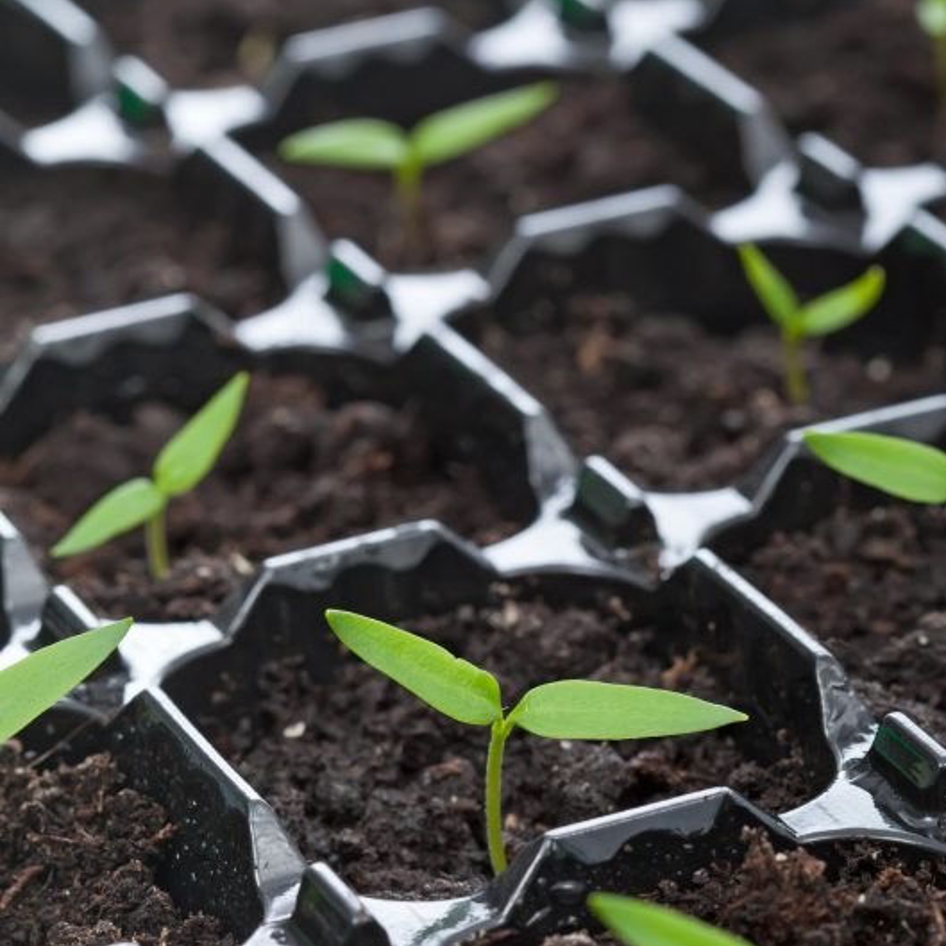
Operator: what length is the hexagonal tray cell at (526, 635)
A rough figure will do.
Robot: Around 6 cm
